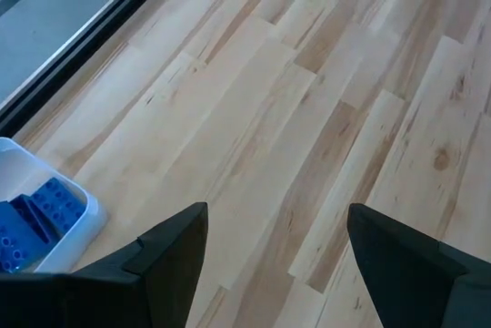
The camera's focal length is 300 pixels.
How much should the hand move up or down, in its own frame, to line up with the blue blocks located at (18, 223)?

It's 3.8 in down in the gripper's frame.

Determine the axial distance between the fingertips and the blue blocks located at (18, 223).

That'd be 6.2 in.

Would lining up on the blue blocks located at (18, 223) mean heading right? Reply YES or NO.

NO

